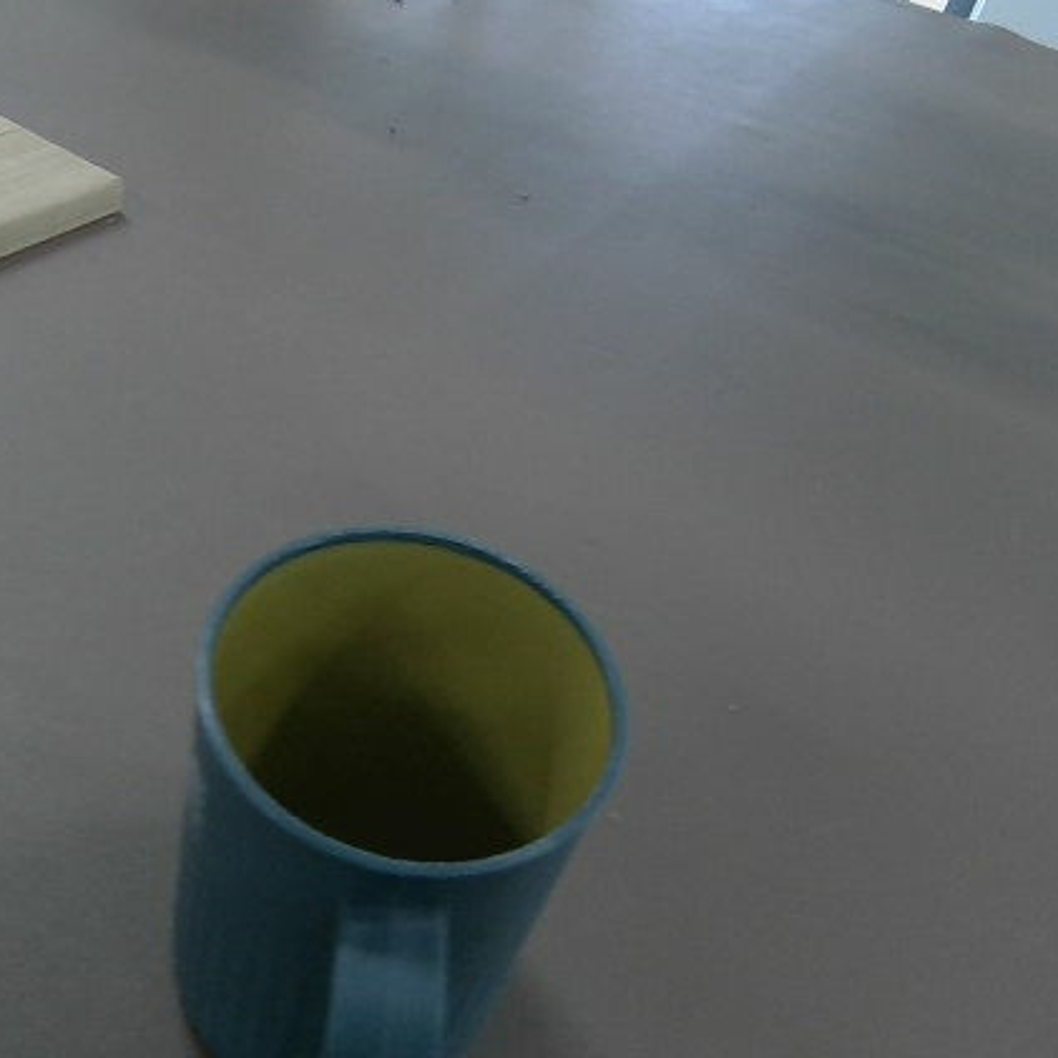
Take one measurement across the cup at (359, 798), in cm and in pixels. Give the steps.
Real size ≈ 6.9 cm
Edges: (195, 783), (590, 820)
Size in the image = √((590 - 195)² + (820 - 783)²) = 397 px
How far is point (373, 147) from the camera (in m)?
0.651
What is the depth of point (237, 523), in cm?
38.6
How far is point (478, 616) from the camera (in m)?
0.252
